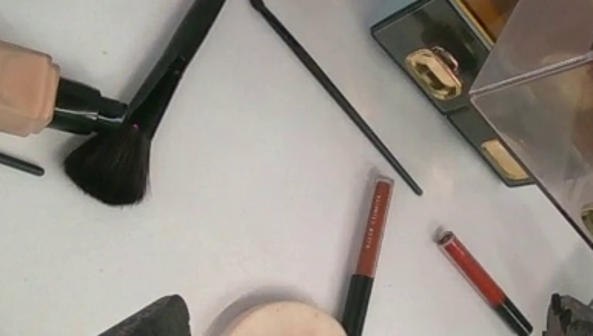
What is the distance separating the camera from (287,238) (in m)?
0.384

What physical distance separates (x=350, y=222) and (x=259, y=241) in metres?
0.065

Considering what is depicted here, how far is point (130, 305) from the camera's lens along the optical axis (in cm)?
33.3

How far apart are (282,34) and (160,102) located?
0.092 m

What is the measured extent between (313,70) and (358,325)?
157 mm

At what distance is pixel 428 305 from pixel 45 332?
0.775 ft

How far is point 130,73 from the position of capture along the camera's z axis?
13.96 inches

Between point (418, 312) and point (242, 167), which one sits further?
point (418, 312)

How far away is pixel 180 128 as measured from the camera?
1.192ft

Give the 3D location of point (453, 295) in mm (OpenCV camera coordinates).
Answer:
(109, 88, 445)

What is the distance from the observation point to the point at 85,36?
1.137ft

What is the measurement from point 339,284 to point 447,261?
9.3 centimetres

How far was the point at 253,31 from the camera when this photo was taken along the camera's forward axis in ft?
1.303

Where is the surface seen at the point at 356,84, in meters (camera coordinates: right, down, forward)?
(0.040, -0.053, 0.429)

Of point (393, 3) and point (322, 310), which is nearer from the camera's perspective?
point (322, 310)

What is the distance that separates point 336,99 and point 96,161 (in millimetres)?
155

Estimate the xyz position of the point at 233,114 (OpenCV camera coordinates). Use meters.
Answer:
(-0.034, -0.029, 0.380)

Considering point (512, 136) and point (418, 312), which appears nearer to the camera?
point (512, 136)

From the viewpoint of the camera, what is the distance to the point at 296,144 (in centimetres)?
39.9

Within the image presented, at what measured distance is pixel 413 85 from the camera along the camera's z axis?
17.96 inches

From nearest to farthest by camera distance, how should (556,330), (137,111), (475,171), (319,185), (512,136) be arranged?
(556,330)
(512,136)
(137,111)
(319,185)
(475,171)

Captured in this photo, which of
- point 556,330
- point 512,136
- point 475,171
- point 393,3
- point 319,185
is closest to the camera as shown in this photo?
point 556,330

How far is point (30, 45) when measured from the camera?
33.2 centimetres
